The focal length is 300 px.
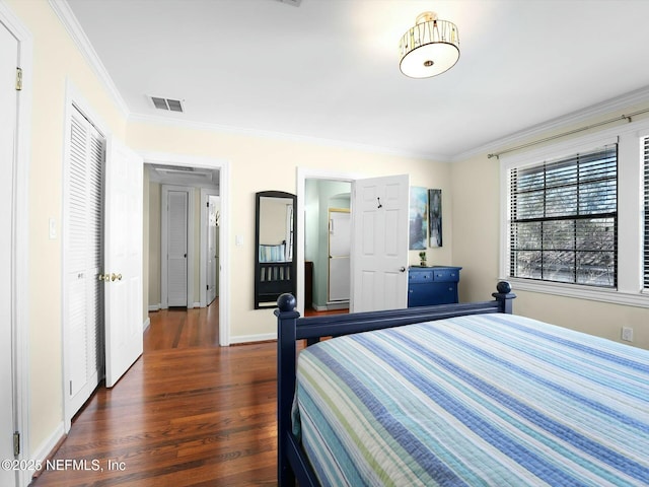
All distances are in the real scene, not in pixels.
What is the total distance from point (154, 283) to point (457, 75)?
5.24m

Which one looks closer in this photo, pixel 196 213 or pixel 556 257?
pixel 556 257

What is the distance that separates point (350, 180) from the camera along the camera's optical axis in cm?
402

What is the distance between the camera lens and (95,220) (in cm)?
245

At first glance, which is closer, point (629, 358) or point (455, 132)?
point (629, 358)

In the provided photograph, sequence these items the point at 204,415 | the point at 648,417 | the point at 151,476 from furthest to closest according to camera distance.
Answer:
1. the point at 204,415
2. the point at 151,476
3. the point at 648,417

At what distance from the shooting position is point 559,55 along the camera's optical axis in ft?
7.00

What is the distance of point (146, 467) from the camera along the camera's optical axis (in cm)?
156

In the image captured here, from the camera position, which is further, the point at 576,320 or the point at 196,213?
the point at 196,213

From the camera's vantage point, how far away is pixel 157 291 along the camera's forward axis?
205 inches

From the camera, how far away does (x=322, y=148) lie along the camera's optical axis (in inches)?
152

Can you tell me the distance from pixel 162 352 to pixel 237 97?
8.82 ft

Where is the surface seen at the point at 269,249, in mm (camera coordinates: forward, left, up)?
(3619, 664, -67)

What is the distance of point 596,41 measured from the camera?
78.2 inches

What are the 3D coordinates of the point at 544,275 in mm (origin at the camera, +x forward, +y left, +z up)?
(3434, -2504, -364)

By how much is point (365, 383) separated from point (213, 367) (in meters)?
2.33

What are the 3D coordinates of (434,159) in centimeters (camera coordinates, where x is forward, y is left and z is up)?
(453, -166, 126)

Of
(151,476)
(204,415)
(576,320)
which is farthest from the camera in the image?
(576,320)

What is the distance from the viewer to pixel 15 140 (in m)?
1.36

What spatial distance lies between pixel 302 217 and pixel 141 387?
2327 mm

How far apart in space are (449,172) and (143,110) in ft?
13.4

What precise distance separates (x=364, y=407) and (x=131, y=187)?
2962mm

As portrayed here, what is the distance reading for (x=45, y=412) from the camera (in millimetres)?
1615
